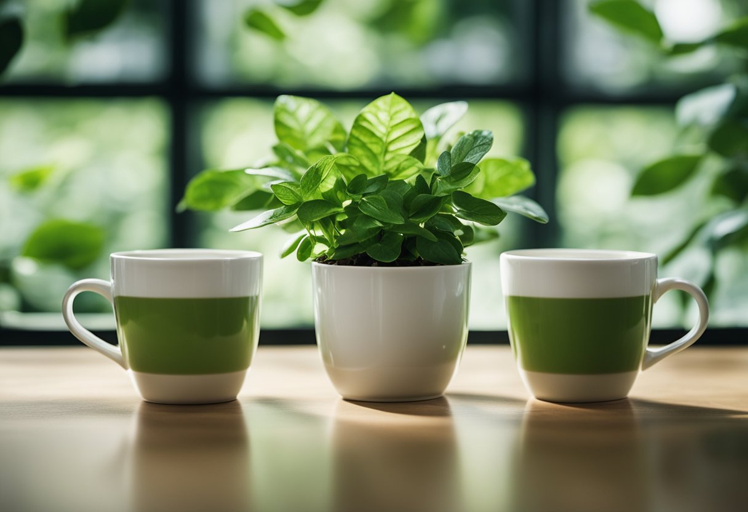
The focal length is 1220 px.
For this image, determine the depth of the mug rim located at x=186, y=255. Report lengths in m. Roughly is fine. The mug rim located at x=186, y=255 sits 0.75 m from the camera.
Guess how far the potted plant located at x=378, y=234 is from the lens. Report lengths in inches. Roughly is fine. Along the camera's viewing axis, the potted plant located at x=378, y=234 is 27 in out.
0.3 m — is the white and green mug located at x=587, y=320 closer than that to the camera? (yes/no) no
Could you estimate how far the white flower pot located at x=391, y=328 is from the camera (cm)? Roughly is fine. From the lens, the white flower pot located at x=391, y=328 is about 69 cm away.
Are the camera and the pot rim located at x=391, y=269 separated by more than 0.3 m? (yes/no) yes
